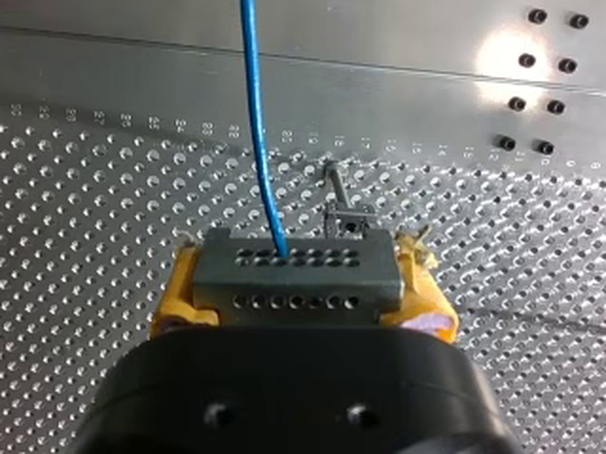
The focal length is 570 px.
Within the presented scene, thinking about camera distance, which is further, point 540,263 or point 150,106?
point 540,263

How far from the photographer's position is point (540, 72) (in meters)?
0.414

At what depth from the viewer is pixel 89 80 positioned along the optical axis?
0.407 meters

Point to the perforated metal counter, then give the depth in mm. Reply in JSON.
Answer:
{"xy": [38, 235], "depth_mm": 438}

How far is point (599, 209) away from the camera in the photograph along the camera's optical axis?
45.0cm

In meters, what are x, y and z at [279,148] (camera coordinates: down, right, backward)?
(-0.060, -0.018, -0.431)

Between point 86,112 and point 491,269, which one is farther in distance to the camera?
point 491,269

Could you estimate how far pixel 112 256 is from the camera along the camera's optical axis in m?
0.456

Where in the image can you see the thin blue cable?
(262, 142)

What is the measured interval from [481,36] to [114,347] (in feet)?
1.267

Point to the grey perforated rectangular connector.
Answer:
(294, 277)

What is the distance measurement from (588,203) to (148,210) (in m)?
0.345

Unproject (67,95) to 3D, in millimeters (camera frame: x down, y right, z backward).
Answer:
(-95, -171, -411)

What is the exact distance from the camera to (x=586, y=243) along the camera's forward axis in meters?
0.455

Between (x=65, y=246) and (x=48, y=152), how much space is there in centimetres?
7.2

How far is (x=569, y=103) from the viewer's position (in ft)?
1.387

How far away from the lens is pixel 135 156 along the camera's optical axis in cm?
42.9

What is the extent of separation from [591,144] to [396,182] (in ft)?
0.487

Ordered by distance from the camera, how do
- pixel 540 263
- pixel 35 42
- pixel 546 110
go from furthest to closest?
pixel 540 263 > pixel 546 110 > pixel 35 42

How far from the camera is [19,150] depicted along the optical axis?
0.425m
